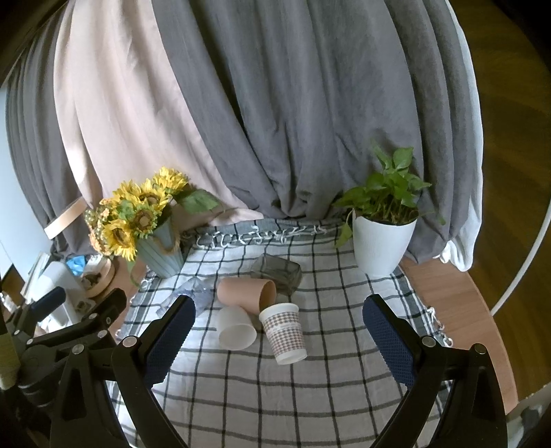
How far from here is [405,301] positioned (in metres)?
0.368

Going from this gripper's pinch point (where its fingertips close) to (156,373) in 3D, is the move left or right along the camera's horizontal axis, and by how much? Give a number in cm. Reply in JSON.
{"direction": "left", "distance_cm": 4.8}

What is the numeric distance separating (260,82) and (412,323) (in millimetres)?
576

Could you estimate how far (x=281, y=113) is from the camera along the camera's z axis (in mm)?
427

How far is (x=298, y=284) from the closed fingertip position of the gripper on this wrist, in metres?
0.341

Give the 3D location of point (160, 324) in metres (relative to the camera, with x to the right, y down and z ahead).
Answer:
(-0.052, 0.039, 0.077)

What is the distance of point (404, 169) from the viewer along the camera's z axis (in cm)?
34.9

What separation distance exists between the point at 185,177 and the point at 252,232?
9.21 inches

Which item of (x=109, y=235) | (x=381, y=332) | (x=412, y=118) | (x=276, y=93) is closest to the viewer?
(x=381, y=332)

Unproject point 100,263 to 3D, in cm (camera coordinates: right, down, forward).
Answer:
(-61.6, 9.4, 53.8)

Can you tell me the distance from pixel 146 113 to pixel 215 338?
1.759ft

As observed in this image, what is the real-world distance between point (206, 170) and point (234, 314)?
394 mm

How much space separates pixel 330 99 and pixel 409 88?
178 mm

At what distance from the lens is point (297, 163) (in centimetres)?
48.6

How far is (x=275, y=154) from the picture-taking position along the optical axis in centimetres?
47.2

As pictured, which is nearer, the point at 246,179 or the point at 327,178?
the point at 327,178

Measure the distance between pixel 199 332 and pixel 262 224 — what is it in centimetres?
33.8

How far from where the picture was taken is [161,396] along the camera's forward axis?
261mm

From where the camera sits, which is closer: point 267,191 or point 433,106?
point 433,106

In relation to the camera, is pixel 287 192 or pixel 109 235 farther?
pixel 287 192

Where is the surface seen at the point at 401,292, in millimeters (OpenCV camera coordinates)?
(264, 120, 388)

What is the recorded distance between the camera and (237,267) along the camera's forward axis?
0.529m

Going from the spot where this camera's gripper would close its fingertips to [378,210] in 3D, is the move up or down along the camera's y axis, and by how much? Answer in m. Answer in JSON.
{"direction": "up", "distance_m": 0.087}

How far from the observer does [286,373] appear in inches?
11.85

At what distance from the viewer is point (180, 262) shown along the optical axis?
21.36 inches

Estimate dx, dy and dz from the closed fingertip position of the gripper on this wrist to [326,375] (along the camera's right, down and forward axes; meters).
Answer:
(0.078, 0.191, 0.159)

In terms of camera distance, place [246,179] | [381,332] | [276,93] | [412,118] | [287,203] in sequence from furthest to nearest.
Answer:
1. [287,203]
2. [246,179]
3. [276,93]
4. [412,118]
5. [381,332]
